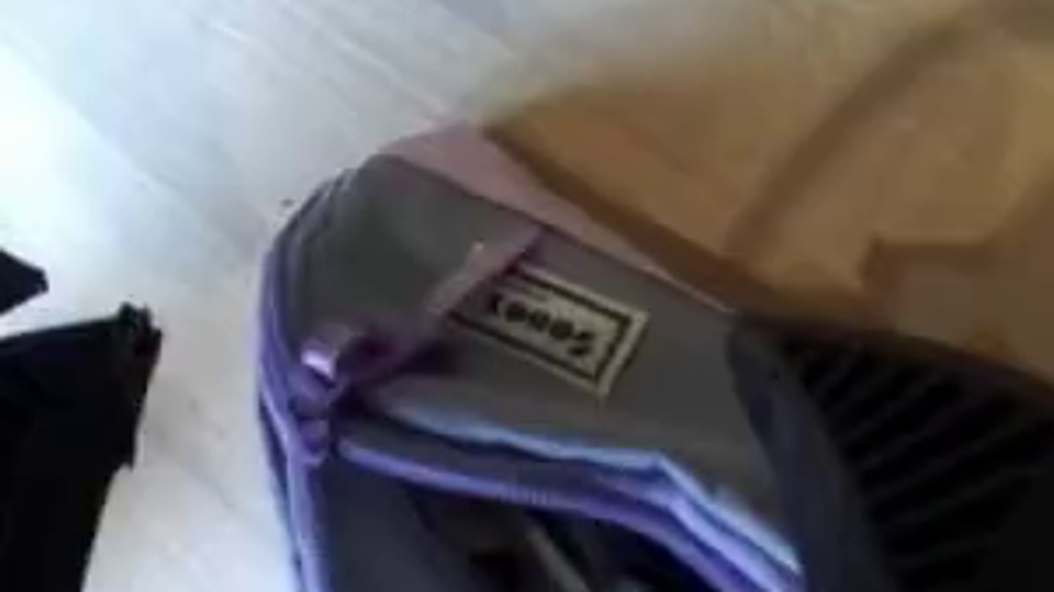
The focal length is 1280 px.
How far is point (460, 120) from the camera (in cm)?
31.6
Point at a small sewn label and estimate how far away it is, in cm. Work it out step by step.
Position in the image: (541, 317)
Opposite edges: (489, 290), (628, 357)
Apparent size = sqrt((628 - 489)**2 + (357 - 290)**2) = 154 px
Physical size ~ 3.1 cm
Depth = focal length * physical size / apparent size = 1280 * 3.1 / 154 = 25.8 cm
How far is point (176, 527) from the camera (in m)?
0.37
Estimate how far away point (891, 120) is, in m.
0.27
